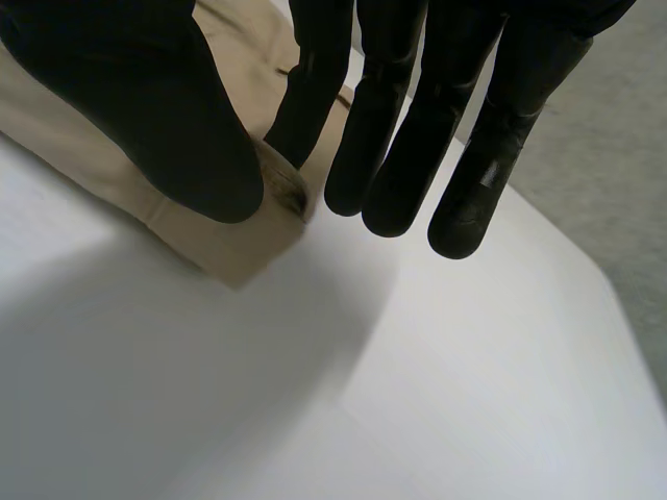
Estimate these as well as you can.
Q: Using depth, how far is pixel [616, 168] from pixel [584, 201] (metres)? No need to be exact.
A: 0.06m
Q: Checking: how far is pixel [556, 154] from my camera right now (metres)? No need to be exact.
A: 0.57m
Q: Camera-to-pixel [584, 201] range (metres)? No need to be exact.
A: 0.58m
